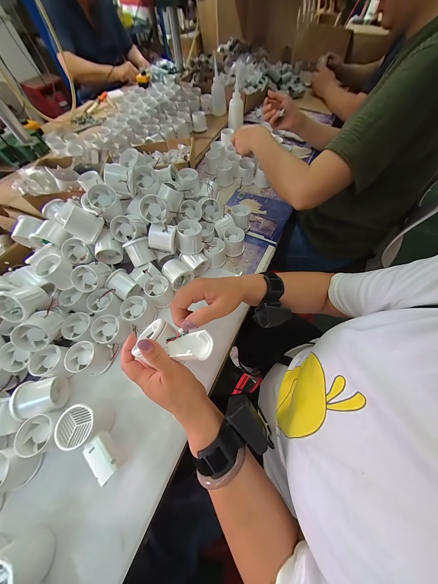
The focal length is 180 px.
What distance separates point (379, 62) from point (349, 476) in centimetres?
162.6

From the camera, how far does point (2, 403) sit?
28.0 centimetres

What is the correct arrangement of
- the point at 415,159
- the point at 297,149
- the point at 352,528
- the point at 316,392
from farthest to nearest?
the point at 297,149, the point at 415,159, the point at 316,392, the point at 352,528

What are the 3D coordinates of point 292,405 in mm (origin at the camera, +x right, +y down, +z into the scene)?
(100, 153, 249)

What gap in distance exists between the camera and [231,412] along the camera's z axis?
0.748 ft

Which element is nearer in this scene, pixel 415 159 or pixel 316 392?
pixel 316 392

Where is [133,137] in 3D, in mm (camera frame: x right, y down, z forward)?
(-317, -572, 682)

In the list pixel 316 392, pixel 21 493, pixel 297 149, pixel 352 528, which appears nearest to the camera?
pixel 352 528

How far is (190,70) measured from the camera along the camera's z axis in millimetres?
953

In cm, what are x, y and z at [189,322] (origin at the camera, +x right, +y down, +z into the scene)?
(-3.7, 3.9, 23.7)

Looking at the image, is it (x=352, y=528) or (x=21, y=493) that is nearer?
(x=352, y=528)

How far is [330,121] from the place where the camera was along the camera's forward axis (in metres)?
0.845

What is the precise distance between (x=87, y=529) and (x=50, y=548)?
1.75 inches

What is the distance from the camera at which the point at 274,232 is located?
1.668 feet

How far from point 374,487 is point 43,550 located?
1.332 feet

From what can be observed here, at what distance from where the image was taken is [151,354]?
218mm

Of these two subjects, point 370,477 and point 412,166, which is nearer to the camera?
point 370,477

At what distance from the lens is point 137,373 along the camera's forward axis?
237 mm

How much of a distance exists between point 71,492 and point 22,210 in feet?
2.460

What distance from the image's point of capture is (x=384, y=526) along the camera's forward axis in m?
0.133

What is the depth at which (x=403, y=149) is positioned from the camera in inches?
14.13

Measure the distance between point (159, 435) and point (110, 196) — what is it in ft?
1.452

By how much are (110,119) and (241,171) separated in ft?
2.060
